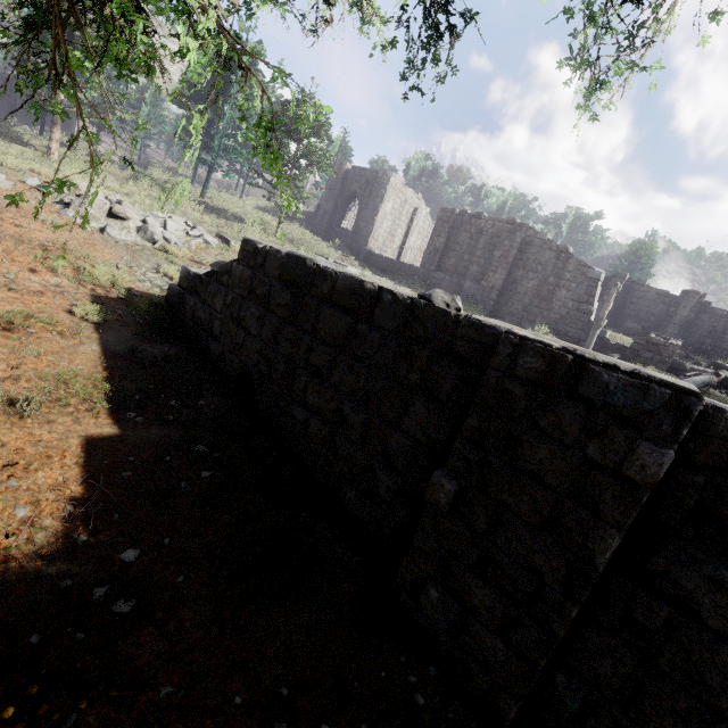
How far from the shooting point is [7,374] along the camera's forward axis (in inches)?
165

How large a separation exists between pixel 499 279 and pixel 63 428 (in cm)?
2297

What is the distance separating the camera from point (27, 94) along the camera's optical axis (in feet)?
52.4

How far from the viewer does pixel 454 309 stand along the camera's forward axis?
3.87 metres

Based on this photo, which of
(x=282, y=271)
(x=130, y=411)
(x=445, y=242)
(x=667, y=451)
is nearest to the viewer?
(x=667, y=451)

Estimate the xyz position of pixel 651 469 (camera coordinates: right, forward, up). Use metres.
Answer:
(1.83, 2.32, -0.67)

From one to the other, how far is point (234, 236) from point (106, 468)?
14232 millimetres

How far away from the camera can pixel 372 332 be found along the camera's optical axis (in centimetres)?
427

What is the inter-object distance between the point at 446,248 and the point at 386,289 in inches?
915

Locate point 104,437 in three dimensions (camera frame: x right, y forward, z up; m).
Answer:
(-2.92, 4.09, -0.82)

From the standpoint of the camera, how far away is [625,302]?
26766 mm

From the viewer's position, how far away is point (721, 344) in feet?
77.1

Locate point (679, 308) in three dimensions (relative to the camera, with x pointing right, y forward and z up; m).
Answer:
(21.23, 24.48, 3.71)

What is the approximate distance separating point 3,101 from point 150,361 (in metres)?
55.6

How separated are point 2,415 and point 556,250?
945 inches

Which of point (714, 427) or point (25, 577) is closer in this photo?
point (714, 427)

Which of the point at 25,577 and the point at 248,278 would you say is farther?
the point at 248,278

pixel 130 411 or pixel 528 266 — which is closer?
pixel 130 411

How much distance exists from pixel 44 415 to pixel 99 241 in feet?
22.3

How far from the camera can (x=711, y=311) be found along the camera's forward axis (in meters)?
23.9

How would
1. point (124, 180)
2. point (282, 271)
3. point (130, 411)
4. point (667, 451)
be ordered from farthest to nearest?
1. point (124, 180)
2. point (282, 271)
3. point (130, 411)
4. point (667, 451)

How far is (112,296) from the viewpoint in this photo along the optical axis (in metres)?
7.11

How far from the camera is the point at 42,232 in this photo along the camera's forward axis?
773 cm
